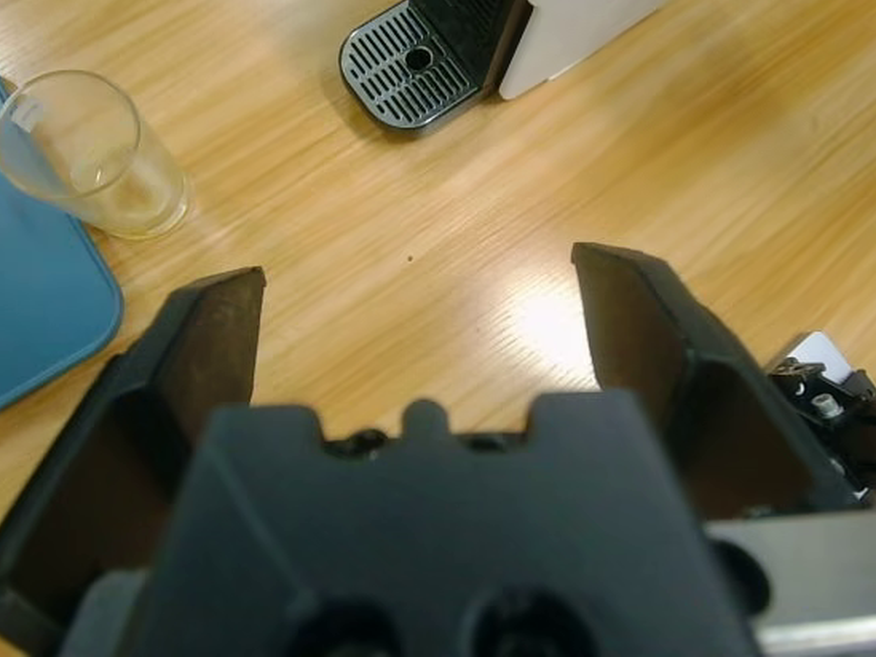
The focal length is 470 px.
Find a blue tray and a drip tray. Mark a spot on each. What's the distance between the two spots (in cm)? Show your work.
Blue tray: pixel (5, 297), depth ≈ 30.3 cm
Drip tray: pixel (402, 70), depth ≈ 32.8 cm
Offset in the image plane ≈ 30.1 cm
Depth offset = 32.8 − 30.3 = 2.5 cm
Total distance = √(offset in the image plane² + depth offset²) = √(30.1² + 2.5²) = 30.2 cm
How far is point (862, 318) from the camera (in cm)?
35.8
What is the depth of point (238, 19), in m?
0.347
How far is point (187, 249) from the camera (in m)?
0.319
